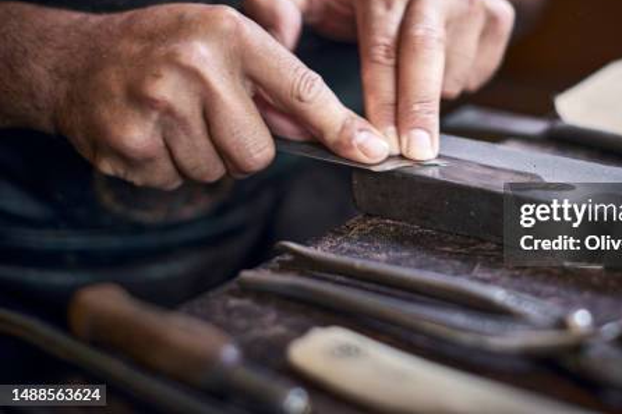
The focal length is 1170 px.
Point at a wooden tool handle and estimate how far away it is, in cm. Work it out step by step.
Location: (152, 335)
Edge pixels: (70, 303), (236, 364)
Size in pixels = sqrt((236 - 70)^2 + (364 - 303)^2) = 177 px
True size: about 7.0 cm
Depth = focal length * true size / size in pixels = 1170 * 7.0 / 177 = 46.3 cm
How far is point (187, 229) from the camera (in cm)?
79.2
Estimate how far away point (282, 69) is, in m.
0.584
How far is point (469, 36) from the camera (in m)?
0.691
